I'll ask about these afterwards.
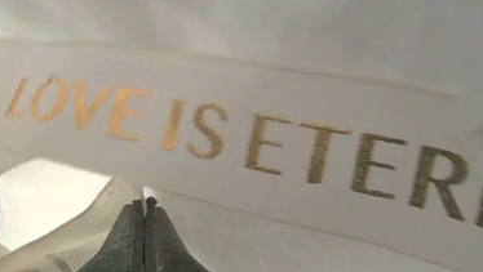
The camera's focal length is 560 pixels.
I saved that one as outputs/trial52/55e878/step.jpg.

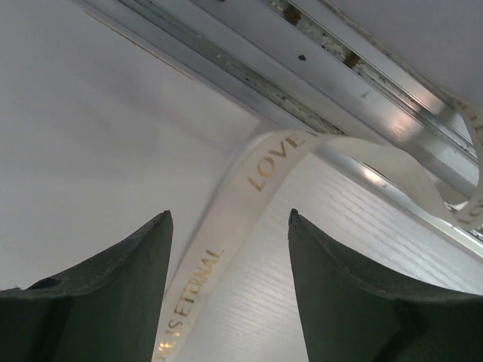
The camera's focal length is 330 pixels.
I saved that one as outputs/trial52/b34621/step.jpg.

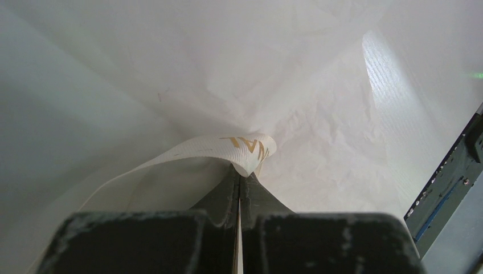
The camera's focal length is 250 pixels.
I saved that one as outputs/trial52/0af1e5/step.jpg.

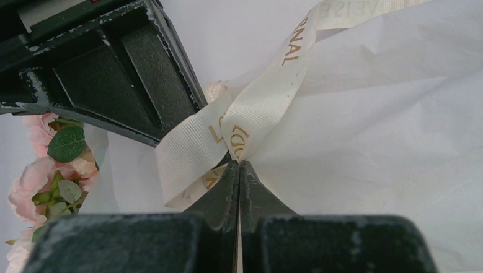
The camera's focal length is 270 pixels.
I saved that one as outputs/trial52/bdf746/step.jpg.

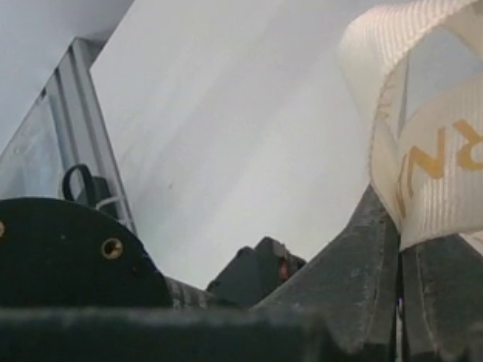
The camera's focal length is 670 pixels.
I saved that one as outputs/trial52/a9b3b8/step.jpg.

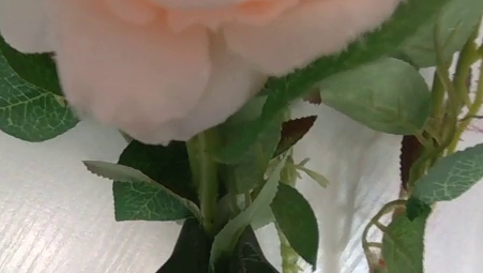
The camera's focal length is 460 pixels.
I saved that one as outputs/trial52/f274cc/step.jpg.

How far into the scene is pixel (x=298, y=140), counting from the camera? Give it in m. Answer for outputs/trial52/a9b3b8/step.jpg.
0.423 meters
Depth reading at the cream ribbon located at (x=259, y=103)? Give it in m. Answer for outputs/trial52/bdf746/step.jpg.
0.136 meters
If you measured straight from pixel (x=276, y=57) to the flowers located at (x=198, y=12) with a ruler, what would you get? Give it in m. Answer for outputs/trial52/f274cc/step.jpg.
0.013 meters
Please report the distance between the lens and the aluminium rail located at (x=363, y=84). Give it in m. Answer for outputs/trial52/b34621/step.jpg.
0.166 meters
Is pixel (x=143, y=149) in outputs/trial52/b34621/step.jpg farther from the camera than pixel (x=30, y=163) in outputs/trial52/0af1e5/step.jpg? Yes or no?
yes
